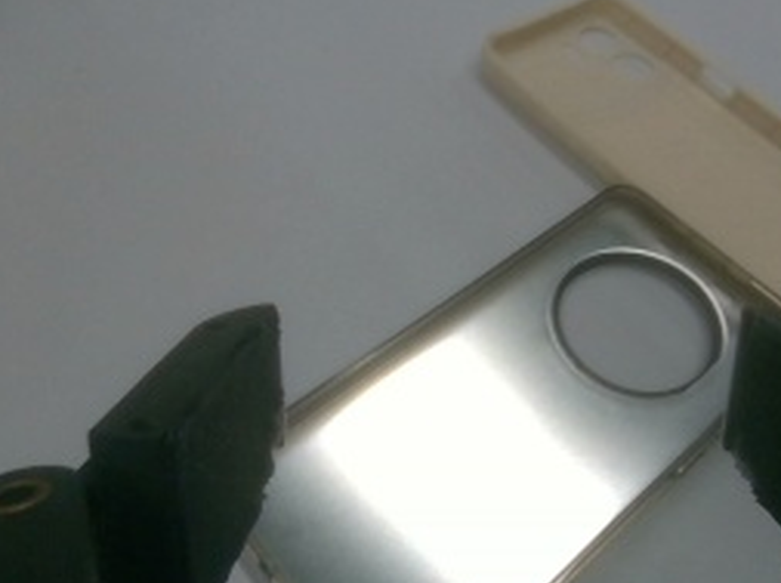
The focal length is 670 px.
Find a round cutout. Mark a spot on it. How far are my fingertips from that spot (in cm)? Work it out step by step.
Where the fingertips would meet: pixel (496, 341), depth ≈ 11.2 cm
Round cutout: pixel (637, 319), depth ≈ 21.4 cm
Forward = object depth - fingertip depth = 21.4 - 11.2 = 10.2 cm
Right of the fingertips ≈ 5.3 cm
Down from the fingertips ≈ -0.1 cm
Distance = √(forward² + right² + down²) = √(10.2² + 5.3² + (-0.1)²) = 11.5 cm
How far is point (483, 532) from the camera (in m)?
0.17
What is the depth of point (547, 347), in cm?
20.5
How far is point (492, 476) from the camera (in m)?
0.18
